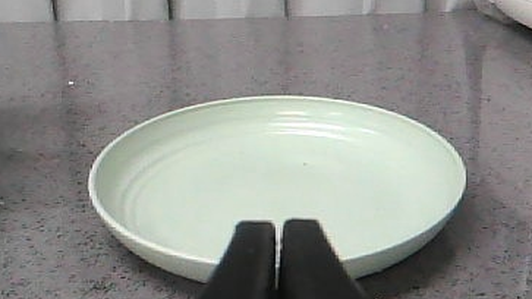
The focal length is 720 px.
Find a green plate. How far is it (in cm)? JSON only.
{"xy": [252, 166], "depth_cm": 42.9}
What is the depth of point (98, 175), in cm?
38.2
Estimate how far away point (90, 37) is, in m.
0.729
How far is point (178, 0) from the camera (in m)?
0.797
